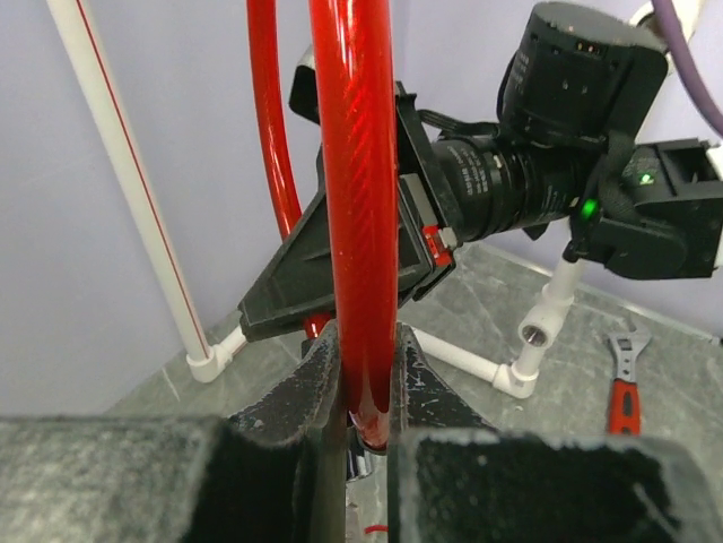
### Does pixel x=384, y=296 or pixel x=577, y=388 sit farther from the camera?
(A) pixel x=384, y=296
(B) pixel x=577, y=388
(B)

### Find the depth of pixel x=632, y=396.
(A) 35.6 centimetres
(B) 59.5 centimetres
(B)

### How far does the camera sit from pixel x=73, y=438?
(A) 10.3 centimetres
(B) 6.0 centimetres
(C) 3.5 centimetres
(D) 17.8 centimetres
(C)

### Is pixel x=14, y=154 set back farther from the camera than pixel x=299, y=423?
(A) No
(B) Yes
(B)

### How much is the distance from pixel x=384, y=296 to pixel x=299, y=423?
(A) 3.3 centimetres
(B) 1.7 centimetres
(A)

### How much distance lies between pixel x=14, y=154 and pixel x=632, y=396, point to point?
(A) 149.6 centimetres
(B) 34.2 centimetres
(C) 71.5 centimetres
(C)

### Estimate the distance from the camera to pixel x=290, y=420.
(A) 11.8 centimetres
(B) 7.7 centimetres
(C) 18.1 centimetres
(D) 5.0 centimetres
(B)

